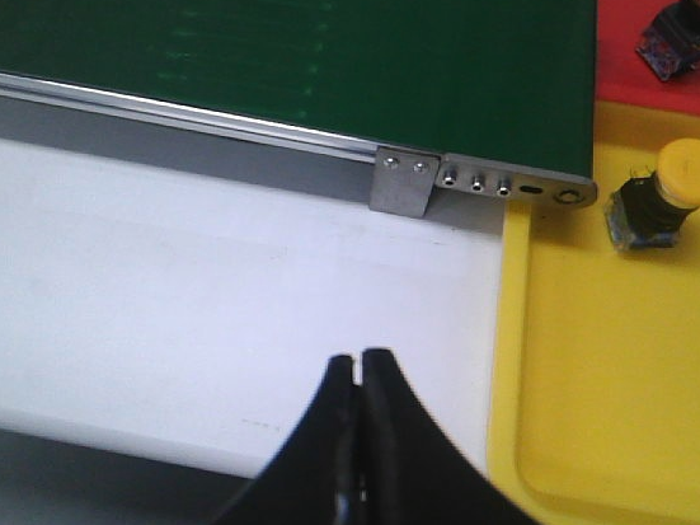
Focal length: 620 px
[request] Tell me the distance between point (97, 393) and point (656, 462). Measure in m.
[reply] Best guess: 0.290 m.
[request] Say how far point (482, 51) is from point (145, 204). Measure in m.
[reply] Straight line: 0.214 m.
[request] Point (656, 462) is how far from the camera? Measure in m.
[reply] Maybe 0.327 m.
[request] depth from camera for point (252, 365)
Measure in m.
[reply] 0.342 m.
